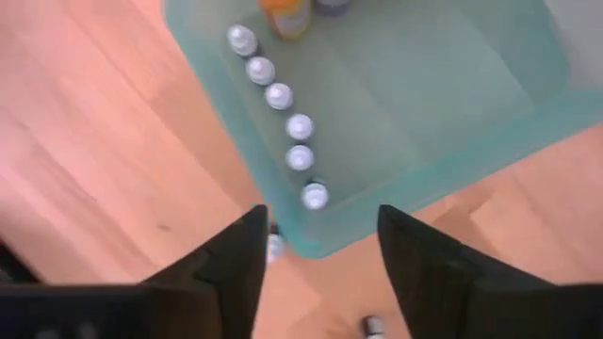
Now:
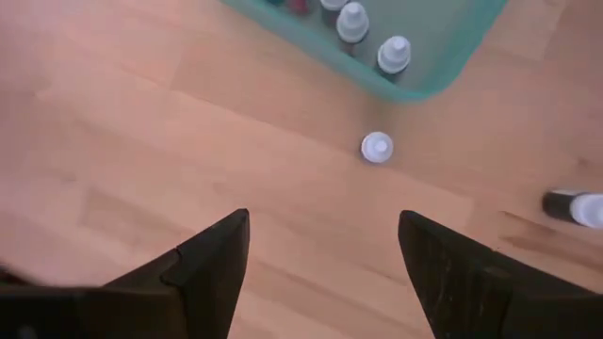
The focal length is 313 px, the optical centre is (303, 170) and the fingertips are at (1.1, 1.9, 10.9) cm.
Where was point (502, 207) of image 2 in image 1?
[338, 311]
